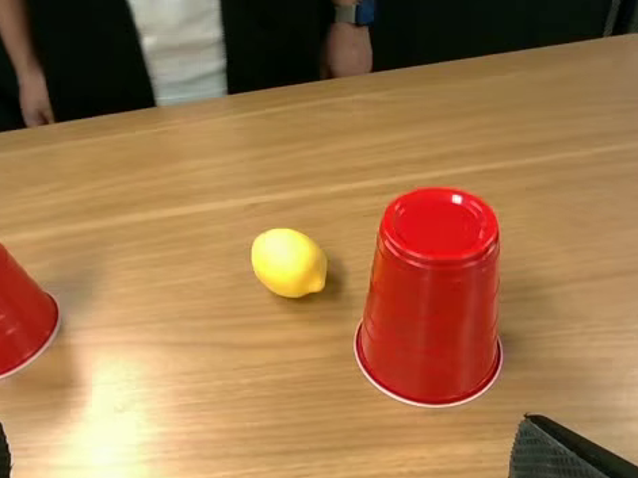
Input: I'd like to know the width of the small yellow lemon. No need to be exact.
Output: 0.06 metres
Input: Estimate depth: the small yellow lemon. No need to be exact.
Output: 0.39 metres
